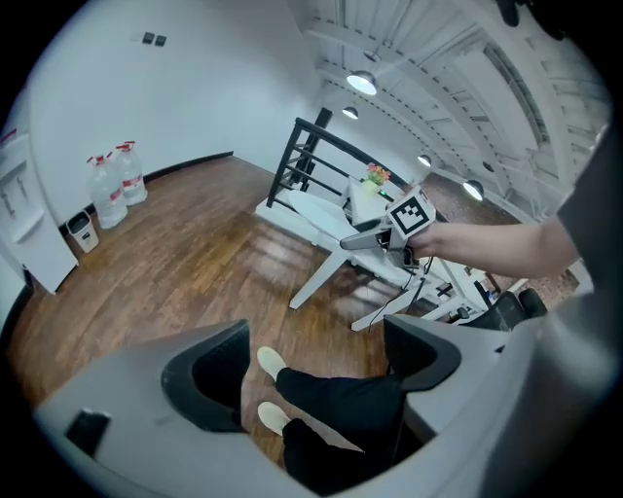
How far apart are the spot at pixel 295,141 and the spot at pixel 280,367 in real space, point to point?
1663 mm.
Can you see whether the spot at pixel 196,142 or the spot at pixel 271,362 is farther from the camera?
The spot at pixel 196,142.
Between the spot at pixel 238,143 and the spot at pixel 260,315, which is further from where the shot was taken?
The spot at pixel 238,143.
Say which is nearer to the lens: the spot at pixel 358,190 or the spot at pixel 295,141.
The spot at pixel 358,190.
What's the depth of the spot at pixel 280,367 in this frame?
691 mm.
How far is the spot at pixel 358,190 away from the spot at pixel 196,142?
2256 mm.
